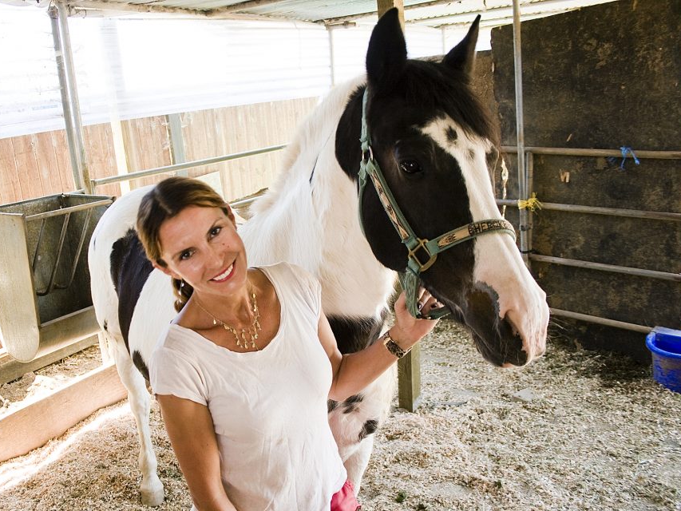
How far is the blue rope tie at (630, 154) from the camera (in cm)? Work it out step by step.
Edge pixels: (623, 146), (623, 169)
Real size ≈ 13.4 cm
Size in pixels = 169 - 146 = 23 px
Focal length ≈ 540 px
Distance = focal length * real size / size in pixels = 540 * 13.4 / 23 = 314.6 cm
